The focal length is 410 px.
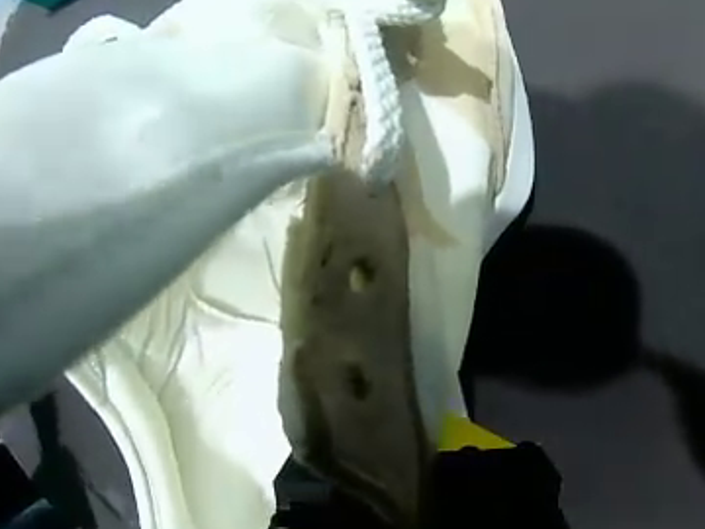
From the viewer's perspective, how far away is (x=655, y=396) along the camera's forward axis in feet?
0.43

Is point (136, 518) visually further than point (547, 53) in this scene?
Yes

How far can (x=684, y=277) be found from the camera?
0.13 metres

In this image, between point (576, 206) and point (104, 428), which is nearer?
point (576, 206)

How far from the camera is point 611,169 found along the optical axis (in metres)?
0.14

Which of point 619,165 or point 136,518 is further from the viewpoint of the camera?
point 136,518

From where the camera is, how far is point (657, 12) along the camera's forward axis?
0.412 feet

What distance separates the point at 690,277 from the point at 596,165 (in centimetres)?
6.2

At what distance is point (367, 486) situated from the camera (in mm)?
72

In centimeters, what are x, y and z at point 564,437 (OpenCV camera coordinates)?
(8.8, 7.5, 14.9)

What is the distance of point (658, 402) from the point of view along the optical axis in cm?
13.2

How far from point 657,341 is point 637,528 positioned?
95 mm

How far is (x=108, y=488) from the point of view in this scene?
28.9cm

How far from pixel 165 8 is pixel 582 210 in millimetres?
314

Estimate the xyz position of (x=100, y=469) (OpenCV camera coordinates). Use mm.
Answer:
(-235, 181, 291)

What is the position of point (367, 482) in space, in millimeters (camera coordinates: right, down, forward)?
(2, 42, 72)

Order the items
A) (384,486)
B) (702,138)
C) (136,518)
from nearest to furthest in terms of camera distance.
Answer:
(384,486), (702,138), (136,518)

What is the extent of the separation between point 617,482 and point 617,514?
0.02 m

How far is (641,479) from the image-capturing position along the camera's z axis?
13.3 cm

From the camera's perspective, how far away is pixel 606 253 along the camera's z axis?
0.468 ft

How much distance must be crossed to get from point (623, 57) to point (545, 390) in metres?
0.15

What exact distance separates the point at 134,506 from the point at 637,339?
0.38 metres

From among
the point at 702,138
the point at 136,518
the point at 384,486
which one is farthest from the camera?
the point at 136,518
